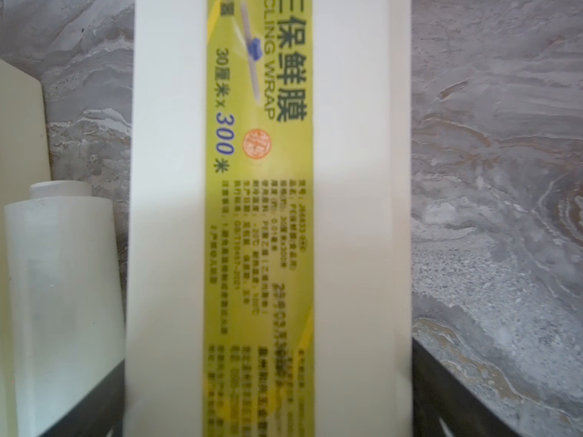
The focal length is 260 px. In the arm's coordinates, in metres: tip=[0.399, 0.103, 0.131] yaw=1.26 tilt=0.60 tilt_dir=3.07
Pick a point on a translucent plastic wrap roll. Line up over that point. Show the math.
Translucent plastic wrap roll: pixel (60, 231)
Spot straight below the gripper: (281, 350)
Offset right in the picture ≈ -0.170 m
Offset up in the picture ≈ 0.041 m
Picture right, in the arm's axes = (cos(yaw), sin(yaw)) = (cos(1.26), sin(1.26)) = (0.306, 0.952)
Picture up, in the arm's axes = (-sin(yaw), cos(yaw)) = (-0.952, 0.306)
Move = offset right · picture right + offset up · picture up = -0.170 · (0.306, 0.952) + 0.041 · (-0.952, 0.306) = (-0.091, -0.149) m
Goal = tip + move = (0.399, 0.103) + (-0.091, -0.149) = (0.308, -0.046) m
Length of the move = √((-0.091)² + (-0.149)²) = 0.175 m
Lined up already (within 0.02 m)? 0.175 ≥ 0.02, so no
